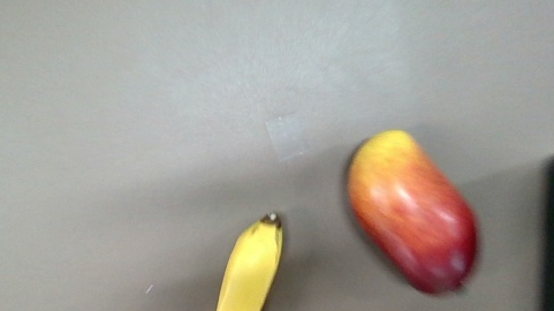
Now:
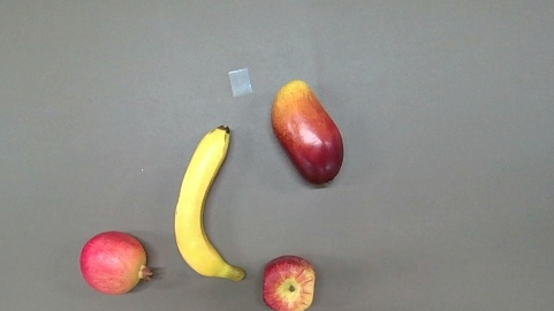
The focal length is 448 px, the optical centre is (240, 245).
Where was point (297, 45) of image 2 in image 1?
[378, 62]
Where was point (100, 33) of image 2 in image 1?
[49, 87]
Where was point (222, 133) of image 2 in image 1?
[271, 230]
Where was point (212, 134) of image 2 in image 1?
[255, 234]
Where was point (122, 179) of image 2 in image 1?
[122, 303]
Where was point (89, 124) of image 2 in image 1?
[58, 231]
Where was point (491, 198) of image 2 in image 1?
out of view
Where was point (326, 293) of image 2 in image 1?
out of view
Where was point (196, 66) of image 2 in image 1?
[212, 119]
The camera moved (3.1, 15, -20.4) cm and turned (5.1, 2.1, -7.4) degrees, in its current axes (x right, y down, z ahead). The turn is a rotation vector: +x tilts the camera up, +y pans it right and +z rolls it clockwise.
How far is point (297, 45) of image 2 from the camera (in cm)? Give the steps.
Match in image 1: (378, 62)
Lens distortion: small
With the camera's turn undone = (378, 62) rotated by (-5.1, -2.1, 7.4) degrees = (375, 126)
Parallax in y = 126 - 45 = 81 px
Pixels from centre = 126 - 245 = -119 px
Depth = (focal length × move down - pixels from centre × move ahead) / parallax = (448 × 15 - (-119) × (-20.4)) / 81 = (6720 - 2427.6) / 81 = 4292.4 / 81 = 53.0 cm
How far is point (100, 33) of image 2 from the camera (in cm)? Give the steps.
Match in image 1: (49, 87)
Lens distortion: small
With the camera's turn undone = (49, 87) rotated by (-5.1, -2.1, 7.4) degrees = (55, 105)
Parallax in y = 105 - 33 = 72 px
Pixels from centre = 105 - 245 = -140 px
Depth = (focal length × move down - pixels from centre × move ahead) / parallax = (448 × 15 - (-140) × (-20.4)) / 72 = (6720 - 2856) / 72 = 3864 / 72 = 53.7 cm
